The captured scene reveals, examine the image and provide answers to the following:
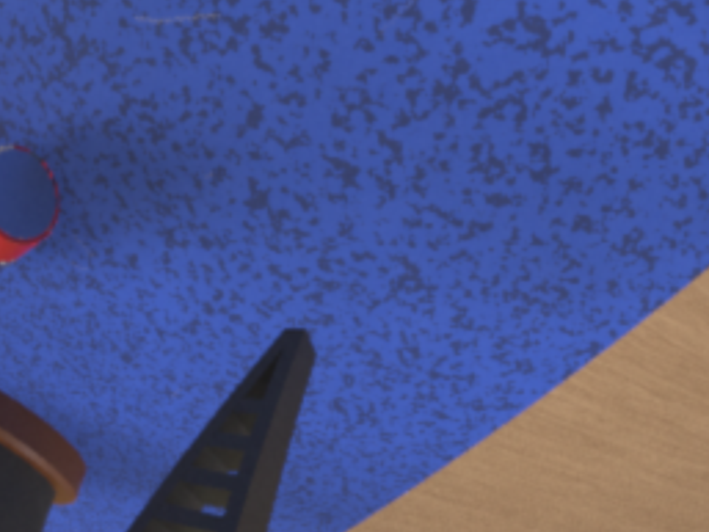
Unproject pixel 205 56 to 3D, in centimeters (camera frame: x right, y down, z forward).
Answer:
(-3.3, -4.2, 11.5)

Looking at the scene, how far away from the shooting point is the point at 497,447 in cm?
188.6

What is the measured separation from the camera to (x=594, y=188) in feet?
0.38

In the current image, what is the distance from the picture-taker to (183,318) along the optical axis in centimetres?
17.6

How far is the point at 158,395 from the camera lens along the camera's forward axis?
21.2 cm

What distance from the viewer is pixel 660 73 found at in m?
0.10

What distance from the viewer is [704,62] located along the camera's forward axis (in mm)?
91

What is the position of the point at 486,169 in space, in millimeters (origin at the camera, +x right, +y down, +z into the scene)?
(28, -20, 119)

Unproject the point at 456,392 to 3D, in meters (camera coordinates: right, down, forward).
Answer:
(0.030, 0.039, 0.175)

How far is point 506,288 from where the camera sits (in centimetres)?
14.1

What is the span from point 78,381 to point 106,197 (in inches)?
4.25

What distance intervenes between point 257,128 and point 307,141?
0.038 feet

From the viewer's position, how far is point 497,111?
0.359 feet

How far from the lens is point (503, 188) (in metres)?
0.12
